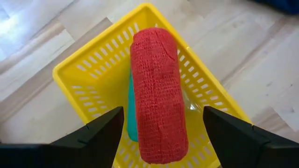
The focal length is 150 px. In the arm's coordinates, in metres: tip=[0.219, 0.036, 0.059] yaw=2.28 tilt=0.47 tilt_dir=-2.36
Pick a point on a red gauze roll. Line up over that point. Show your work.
Red gauze roll: pixel (156, 93)
Where the gripper would land: (164, 111)
Offset right in the picture ~ -0.006 m
Offset up in the picture ~ 0.013 m
Picture right, in the arm's axes = (cos(yaw), sin(yaw)) = (cos(2.28), sin(2.28)) = (-0.651, 0.759)
Picture up, in the arm's axes = (-sin(yaw), cos(yaw)) = (-0.759, -0.651)
Move = offset right * picture right + offset up * picture up = -0.006 * (-0.651, 0.759) + 0.013 * (-0.759, -0.651) = (-0.006, -0.013) m
New position = tip + move = (0.219, 0.036) + (-0.006, -0.013) = (0.213, 0.023) m
Distance to move = sqrt((-0.006)**2 + (-0.013)**2) = 0.014 m
Already lined up (within 0.02 m)? 0.014 < 0.02, so yes
